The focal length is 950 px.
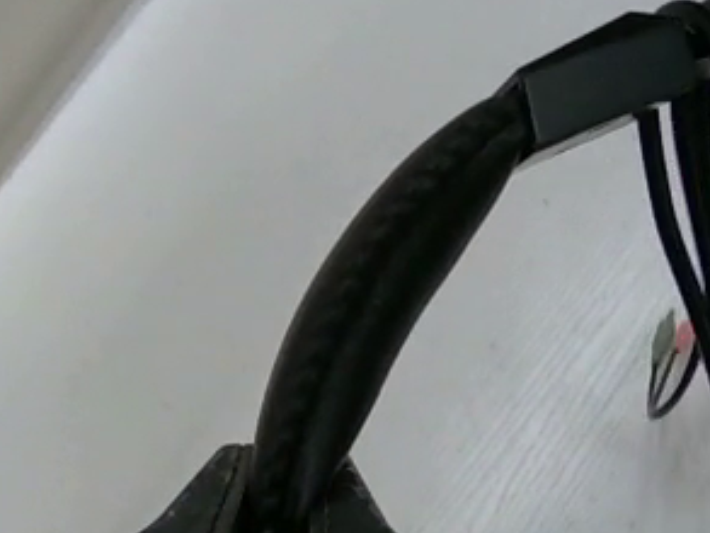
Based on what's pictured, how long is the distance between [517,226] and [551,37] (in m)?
0.122

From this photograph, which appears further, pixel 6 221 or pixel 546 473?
pixel 6 221

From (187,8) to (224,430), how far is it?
0.300 meters

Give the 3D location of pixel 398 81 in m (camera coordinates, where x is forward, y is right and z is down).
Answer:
(0.592, 0.026, -0.111)

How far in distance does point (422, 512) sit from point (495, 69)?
26.4 centimetres

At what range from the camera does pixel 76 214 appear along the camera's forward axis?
62.1 centimetres

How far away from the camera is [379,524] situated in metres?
0.106

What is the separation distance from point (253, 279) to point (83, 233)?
5.02 inches

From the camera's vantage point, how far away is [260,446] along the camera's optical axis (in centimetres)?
11.4

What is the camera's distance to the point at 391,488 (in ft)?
1.618

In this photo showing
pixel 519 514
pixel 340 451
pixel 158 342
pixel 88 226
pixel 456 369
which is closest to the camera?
pixel 340 451

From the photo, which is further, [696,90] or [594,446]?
[594,446]

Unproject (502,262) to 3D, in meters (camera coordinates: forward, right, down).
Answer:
(0.526, 0.081, -0.001)

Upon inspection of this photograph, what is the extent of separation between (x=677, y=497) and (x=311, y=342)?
38.9 centimetres

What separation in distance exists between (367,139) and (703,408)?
9.79 inches

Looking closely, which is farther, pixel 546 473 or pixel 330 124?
pixel 330 124

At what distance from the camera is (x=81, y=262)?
0.605 meters

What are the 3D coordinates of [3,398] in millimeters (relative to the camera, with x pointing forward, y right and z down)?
(580, -219, 82)

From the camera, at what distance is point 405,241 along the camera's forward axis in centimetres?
11.8

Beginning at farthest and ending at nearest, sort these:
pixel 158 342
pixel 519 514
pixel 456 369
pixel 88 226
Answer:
pixel 88 226, pixel 158 342, pixel 456 369, pixel 519 514

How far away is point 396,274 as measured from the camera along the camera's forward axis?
0.116 metres

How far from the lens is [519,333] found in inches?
19.99

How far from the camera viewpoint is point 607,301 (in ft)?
1.645
